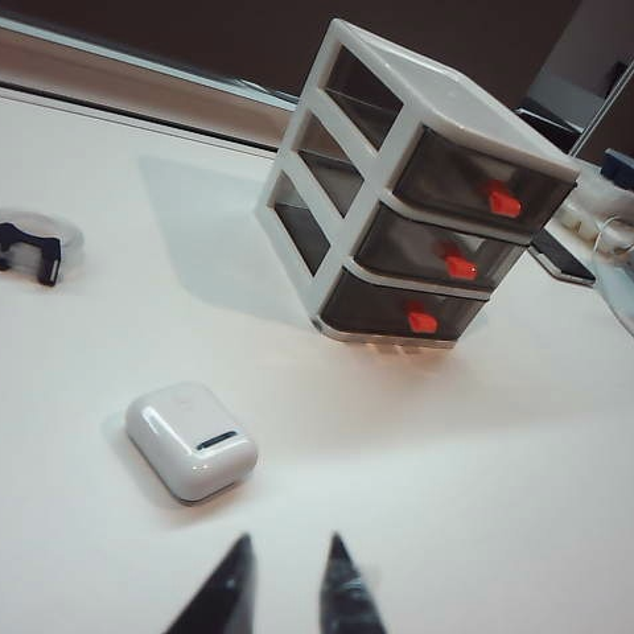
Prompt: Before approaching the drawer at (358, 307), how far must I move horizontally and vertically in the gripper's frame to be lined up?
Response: right by 1.2 cm and down by 10.2 cm

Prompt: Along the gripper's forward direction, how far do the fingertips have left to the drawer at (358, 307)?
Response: about 27.8 cm

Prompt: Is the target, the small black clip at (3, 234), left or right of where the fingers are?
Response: left

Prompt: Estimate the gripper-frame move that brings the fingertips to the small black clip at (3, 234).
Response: left by 16.9 cm, down by 3.2 cm and forward by 22.2 cm

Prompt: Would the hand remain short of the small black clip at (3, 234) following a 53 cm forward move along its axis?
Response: no

